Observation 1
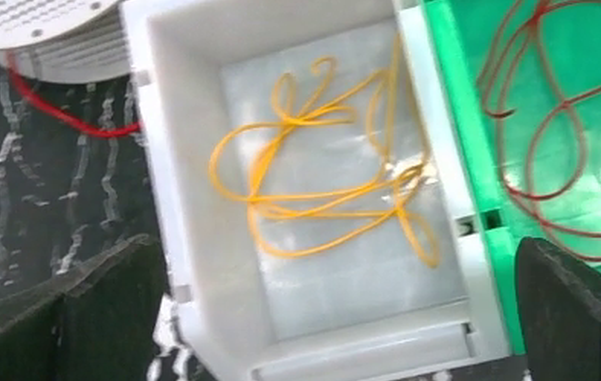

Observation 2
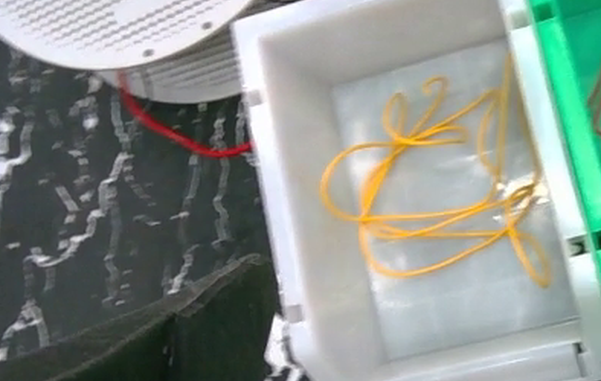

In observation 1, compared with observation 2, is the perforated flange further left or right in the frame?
left
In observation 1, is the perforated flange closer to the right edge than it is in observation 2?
no
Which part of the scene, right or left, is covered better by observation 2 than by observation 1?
left
